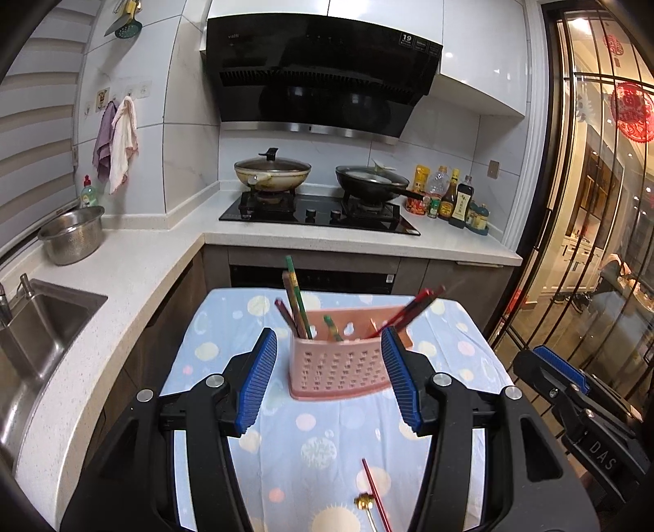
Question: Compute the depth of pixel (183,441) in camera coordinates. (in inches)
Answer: 9.8

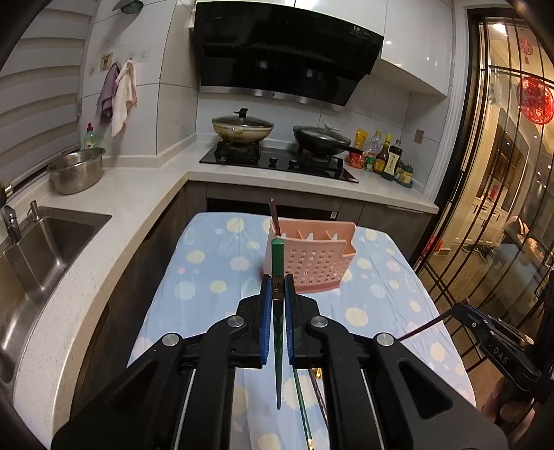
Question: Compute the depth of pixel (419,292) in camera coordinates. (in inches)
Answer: 19.0

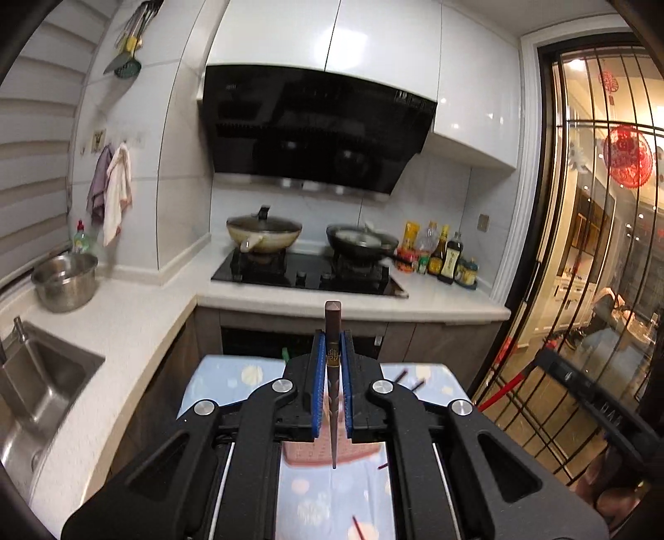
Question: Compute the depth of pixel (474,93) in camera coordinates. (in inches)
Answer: 31.3

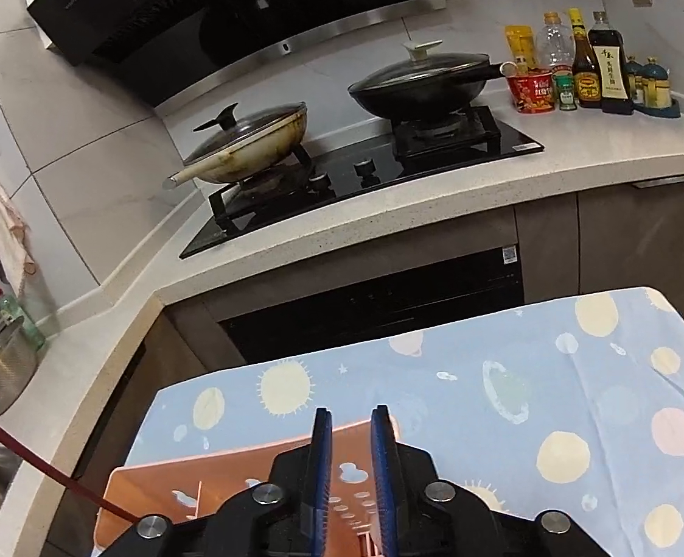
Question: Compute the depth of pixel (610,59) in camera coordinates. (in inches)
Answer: 23.7

